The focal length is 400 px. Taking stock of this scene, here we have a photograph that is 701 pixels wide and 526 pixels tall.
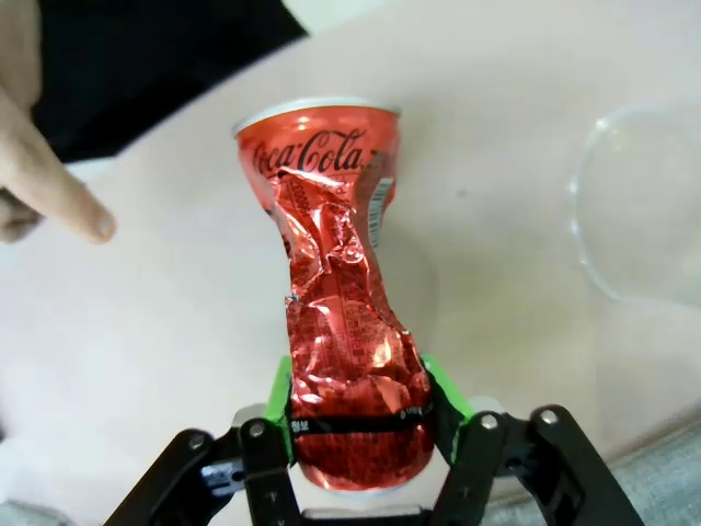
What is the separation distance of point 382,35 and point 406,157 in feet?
0.18

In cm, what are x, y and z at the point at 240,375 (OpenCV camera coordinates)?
(-5.9, 5.5, 20.6)

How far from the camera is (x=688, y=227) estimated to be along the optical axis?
13.8 centimetres

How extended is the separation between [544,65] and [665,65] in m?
0.07

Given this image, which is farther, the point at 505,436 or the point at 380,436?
the point at 380,436

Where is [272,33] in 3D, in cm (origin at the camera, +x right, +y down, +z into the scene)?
(-3.6, -11.1, 16.1)

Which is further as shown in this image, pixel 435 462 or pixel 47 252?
pixel 47 252

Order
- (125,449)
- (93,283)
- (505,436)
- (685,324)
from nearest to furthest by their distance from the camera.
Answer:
(505,436) → (685,324) → (93,283) → (125,449)

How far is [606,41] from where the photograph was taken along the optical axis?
0.425ft

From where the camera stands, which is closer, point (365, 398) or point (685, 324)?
point (365, 398)

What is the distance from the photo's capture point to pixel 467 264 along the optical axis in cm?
16.8

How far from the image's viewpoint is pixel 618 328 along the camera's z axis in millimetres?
157

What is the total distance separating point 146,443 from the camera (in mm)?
240

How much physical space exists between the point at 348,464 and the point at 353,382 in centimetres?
2.8

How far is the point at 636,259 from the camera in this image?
0.488ft

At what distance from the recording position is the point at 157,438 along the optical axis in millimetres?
236

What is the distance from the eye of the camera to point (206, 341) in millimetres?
206

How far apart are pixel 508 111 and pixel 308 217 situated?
9.7 cm

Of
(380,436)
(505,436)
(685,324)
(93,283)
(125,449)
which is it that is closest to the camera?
(505,436)

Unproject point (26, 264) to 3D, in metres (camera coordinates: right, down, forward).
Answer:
(-0.244, -0.006, 0.233)

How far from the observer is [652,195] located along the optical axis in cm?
14.1

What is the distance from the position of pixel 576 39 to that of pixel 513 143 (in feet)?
0.20

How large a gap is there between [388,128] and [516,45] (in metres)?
0.08
